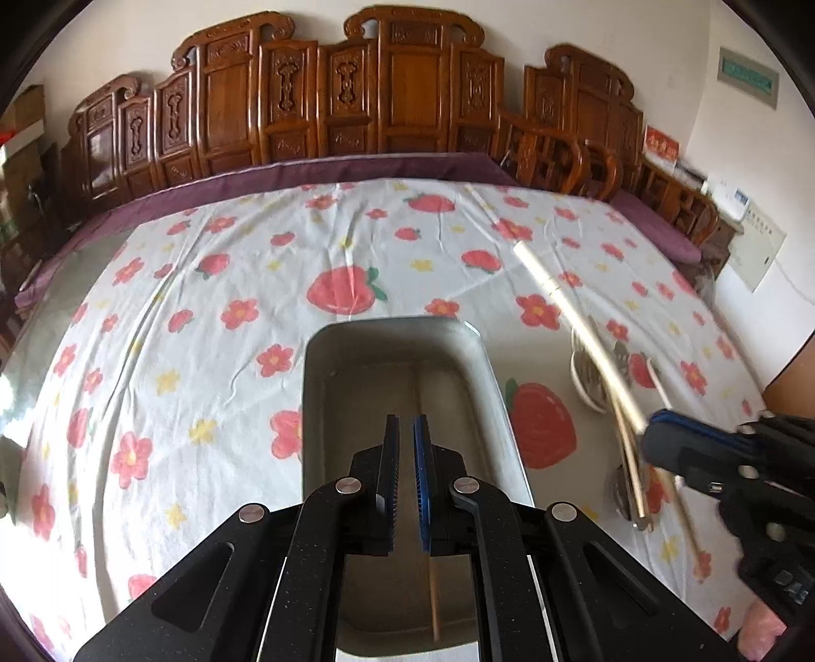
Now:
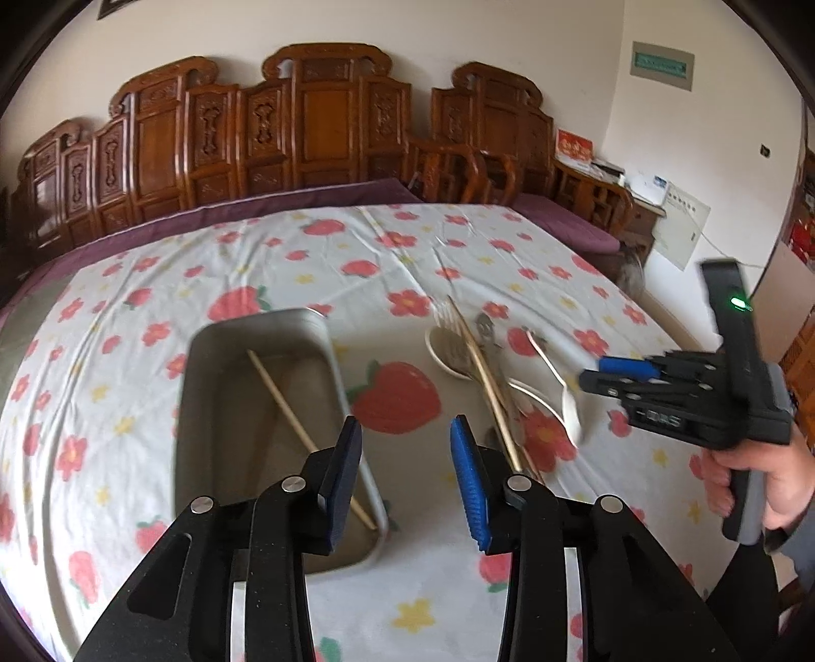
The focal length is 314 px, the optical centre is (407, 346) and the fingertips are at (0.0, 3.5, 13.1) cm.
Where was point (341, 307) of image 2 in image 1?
[469, 307]
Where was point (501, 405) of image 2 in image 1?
[632, 445]
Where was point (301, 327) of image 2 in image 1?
[443, 337]
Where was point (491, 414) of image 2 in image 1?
[621, 453]
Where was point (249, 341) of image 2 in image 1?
[375, 346]
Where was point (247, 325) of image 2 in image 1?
[378, 327]
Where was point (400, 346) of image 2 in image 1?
[534, 364]
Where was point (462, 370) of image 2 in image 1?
[599, 402]
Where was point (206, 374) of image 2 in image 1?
[317, 380]
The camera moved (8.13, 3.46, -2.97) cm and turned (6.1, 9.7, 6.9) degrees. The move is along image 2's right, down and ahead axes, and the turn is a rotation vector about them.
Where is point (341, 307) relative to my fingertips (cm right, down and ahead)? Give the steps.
Match in image 1: (469, 307)
Lens distortion: small
Without the rotation = (469, 307) rotated by (-6.1, -9.7, -6.9) degrees = (412, 337)
Shift in x = 412 - 341 = 71 px
Pixels from centre = 412 - 407 = 5 px
Depth = (focal length × move right - pixels from centre × move ahead) / shift = (314 × 8.13 - 5 × (-2.97)) / 71 = (2552.82 - (-14.85)) / 71 = 2567.67 / 71 = 36.2 cm
Right of the camera ≈ -7.7 cm
Down from the camera ≈ -4.6 cm
From the fingertips = (right, down, depth) - fingertips = (-7.7, -4.6, 36.2) - (0.0, 3.5, 13.1) = (-7.7, -8.1, 23.1) cm
Is that point where the fingertips would close? no
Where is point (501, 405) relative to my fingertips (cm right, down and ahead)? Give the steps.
Match in image 1: (632, 445)
Lens distortion: too large to triangulate
Depth by eye ≈ 24.9 cm
Right of the camera ≈ 7.8 cm
Down from the camera ≈ 4.9 cm
From the fingertips = (right, down, depth) - fingertips = (7.8, 4.9, 24.9) - (0.0, 3.5, 13.1) = (7.8, 1.4, 11.8) cm
Is that point where the fingertips would close? no
